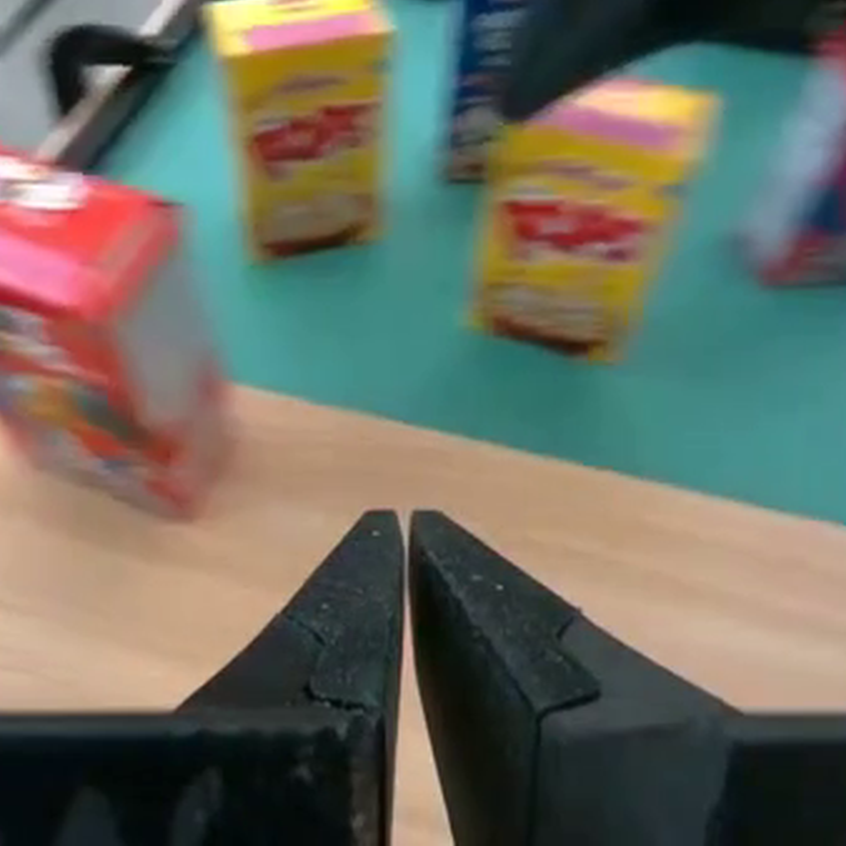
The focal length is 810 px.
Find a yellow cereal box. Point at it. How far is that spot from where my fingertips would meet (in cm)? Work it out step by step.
Where the fingertips would meet: at (405, 545), depth ≈ 11.0 cm
Yellow cereal box: at (299, 41), depth ≈ 33.1 cm
Ahead = object depth − fingertip depth = 33.1 − 11.0 = 22.1 cm
Right of the fingertips ≈ -2.3 cm
Down from the fingertips ≈ -16.7 cm
Total distance = √(ahead² + right² + down²) = √(22.1² + (-2.3)² + (-16.7)²) = 27.8 cm
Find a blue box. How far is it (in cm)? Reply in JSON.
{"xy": [486, 11], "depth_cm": 38.0}
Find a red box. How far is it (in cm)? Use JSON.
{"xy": [26, 254], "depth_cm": 19.4}
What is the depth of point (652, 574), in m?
0.278
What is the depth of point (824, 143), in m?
0.350
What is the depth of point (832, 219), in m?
0.373
